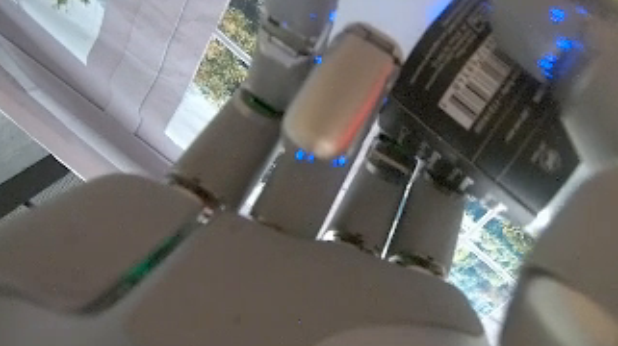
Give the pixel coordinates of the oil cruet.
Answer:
[520,93]

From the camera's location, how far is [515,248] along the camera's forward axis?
583 millimetres

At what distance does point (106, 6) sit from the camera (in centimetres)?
68.2

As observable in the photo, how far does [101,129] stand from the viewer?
793 millimetres

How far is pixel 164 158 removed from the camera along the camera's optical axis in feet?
2.549

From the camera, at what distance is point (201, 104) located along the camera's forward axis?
0.695m

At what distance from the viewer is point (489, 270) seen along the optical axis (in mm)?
616

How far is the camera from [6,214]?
57.47 inches

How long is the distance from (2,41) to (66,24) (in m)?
0.136

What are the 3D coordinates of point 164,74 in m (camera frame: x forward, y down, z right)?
(0.697, -0.139, -0.205)

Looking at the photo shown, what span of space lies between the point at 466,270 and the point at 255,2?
1.528ft

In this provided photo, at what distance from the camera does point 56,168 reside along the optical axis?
62.96 inches

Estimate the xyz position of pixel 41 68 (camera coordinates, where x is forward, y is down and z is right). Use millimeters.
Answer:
(789, -159, -412)
